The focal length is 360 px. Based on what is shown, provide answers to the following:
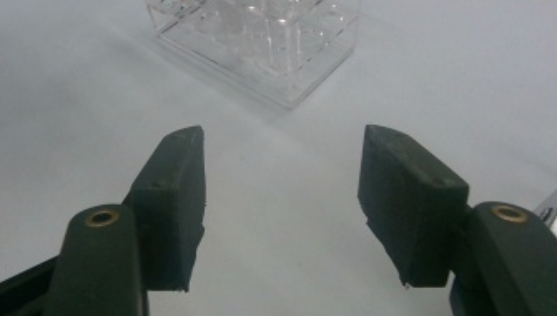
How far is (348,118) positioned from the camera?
25.1 centimetres

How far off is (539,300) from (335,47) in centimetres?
24.9

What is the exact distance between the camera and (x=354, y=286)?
0.186 m

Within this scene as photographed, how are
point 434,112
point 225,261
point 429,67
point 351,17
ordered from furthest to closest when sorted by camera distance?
point 351,17
point 429,67
point 434,112
point 225,261

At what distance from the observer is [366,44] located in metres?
0.297

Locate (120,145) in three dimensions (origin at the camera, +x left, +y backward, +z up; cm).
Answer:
(11.0, -24.5, 0.9)

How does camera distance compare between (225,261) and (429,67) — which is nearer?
(225,261)

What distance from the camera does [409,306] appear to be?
7.07 inches

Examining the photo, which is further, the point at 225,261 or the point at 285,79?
the point at 285,79

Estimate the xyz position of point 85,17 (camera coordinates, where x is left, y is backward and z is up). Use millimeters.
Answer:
(188, -340, 137)

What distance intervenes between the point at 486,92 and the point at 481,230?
22.5 centimetres

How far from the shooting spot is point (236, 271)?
0.192 metres

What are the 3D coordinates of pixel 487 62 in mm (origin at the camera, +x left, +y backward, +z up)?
(-155, -277, 71)

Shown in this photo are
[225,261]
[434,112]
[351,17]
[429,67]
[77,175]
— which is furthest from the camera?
[351,17]

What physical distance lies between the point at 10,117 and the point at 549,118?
383 mm

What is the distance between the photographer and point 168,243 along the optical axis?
76 millimetres

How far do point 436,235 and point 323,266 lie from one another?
0.121 m

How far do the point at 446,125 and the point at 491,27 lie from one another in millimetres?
118

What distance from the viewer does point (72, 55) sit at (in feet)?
1.006

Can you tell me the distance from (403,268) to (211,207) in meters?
0.147

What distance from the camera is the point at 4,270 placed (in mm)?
195

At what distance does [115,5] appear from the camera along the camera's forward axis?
0.349m
